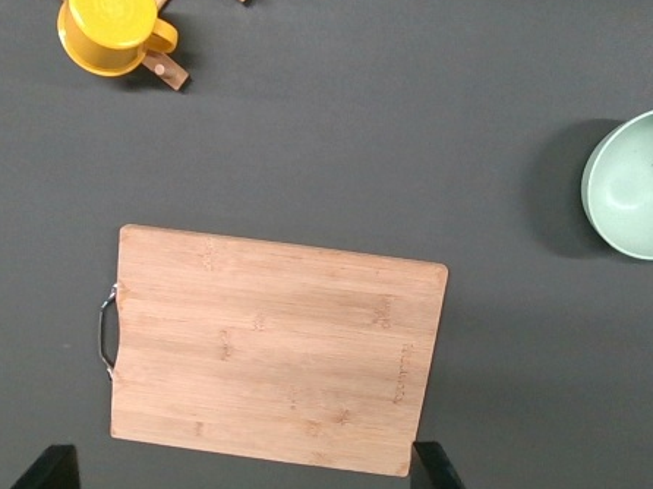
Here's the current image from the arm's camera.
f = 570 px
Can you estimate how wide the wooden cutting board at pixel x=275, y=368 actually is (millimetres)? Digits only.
325
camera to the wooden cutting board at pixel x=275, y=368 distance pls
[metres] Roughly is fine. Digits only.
0.59
